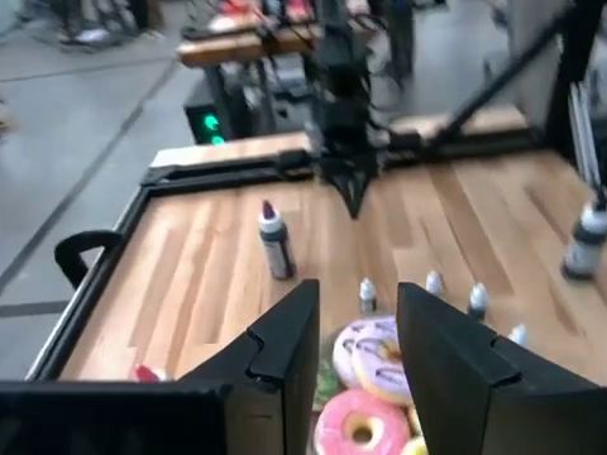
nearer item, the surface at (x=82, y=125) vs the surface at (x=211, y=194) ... the surface at (x=211, y=194)
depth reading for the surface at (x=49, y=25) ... 485.9 cm
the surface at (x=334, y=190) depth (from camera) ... 67.6 cm
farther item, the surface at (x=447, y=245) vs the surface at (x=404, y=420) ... the surface at (x=447, y=245)
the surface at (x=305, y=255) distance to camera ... 57.2 cm
